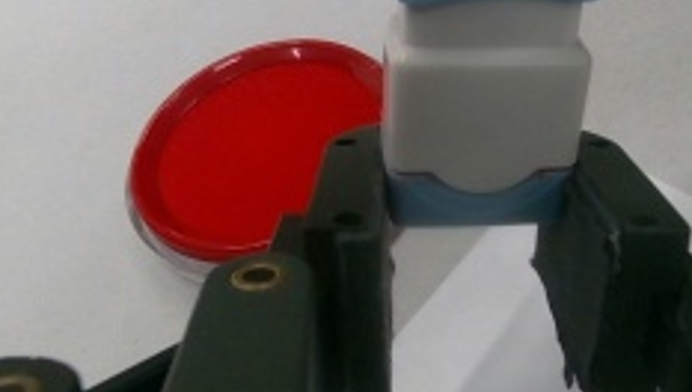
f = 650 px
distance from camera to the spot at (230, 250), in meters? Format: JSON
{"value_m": 0.16}
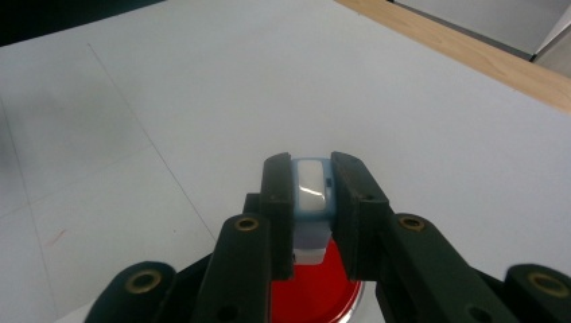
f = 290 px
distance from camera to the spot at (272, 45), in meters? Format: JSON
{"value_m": 0.33}
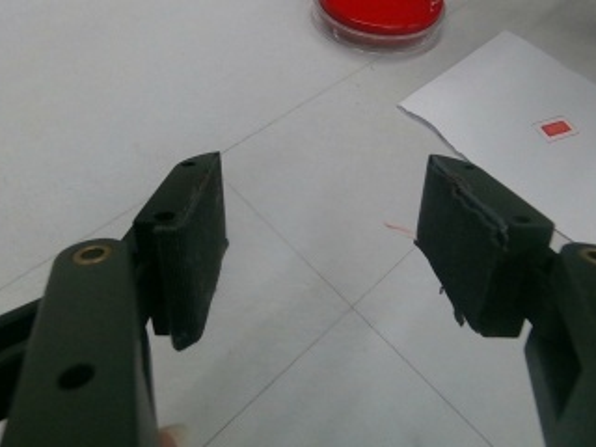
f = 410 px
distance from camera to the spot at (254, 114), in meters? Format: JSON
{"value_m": 0.20}
